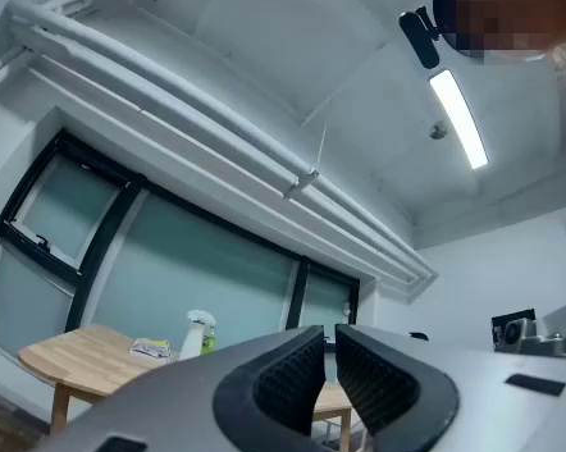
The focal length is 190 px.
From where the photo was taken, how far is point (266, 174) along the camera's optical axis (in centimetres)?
137.0

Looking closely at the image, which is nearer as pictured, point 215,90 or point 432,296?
point 215,90

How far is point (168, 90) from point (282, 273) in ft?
5.673

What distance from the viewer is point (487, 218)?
1876 millimetres

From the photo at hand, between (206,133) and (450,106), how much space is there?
6.346ft

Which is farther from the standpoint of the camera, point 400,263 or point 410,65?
point 400,263

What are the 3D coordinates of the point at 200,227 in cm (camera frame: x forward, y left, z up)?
(164.8, 71.1, -1.1)

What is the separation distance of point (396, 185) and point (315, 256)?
72.62 inches

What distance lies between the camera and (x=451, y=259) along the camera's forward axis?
2.164m

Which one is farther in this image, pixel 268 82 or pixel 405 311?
pixel 405 311

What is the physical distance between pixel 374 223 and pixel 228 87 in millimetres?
1898

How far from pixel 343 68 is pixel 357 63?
152 millimetres

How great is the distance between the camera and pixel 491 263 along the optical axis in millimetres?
1618

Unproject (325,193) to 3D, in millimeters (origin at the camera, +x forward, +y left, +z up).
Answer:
(1379, -311, 238)

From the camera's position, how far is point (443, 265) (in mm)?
2239

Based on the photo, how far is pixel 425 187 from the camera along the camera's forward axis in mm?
2484

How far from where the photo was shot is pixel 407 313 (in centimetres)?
237.8

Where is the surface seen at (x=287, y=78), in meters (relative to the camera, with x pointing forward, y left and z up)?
(1.811, 0.012, 1.598)

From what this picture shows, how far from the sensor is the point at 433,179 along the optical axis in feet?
7.569

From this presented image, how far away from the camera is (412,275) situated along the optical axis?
244.0cm

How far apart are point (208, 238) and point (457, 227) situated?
342.8 centimetres
